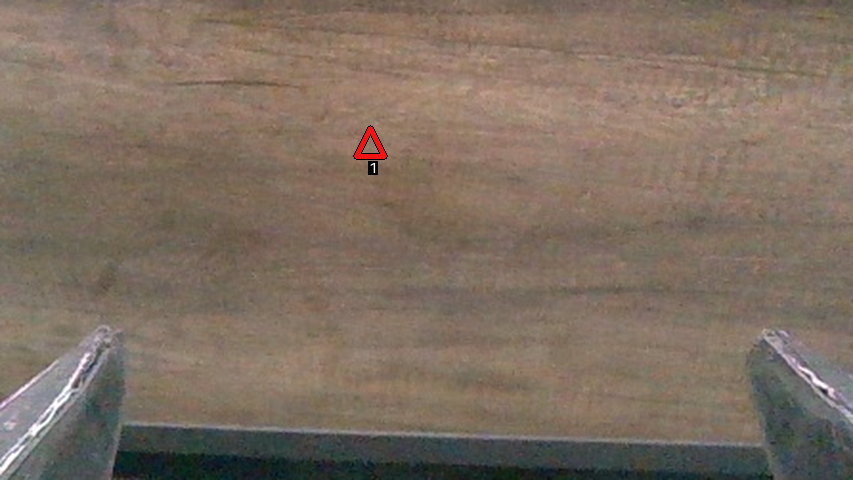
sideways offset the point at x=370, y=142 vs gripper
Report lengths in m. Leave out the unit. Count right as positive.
-0.009
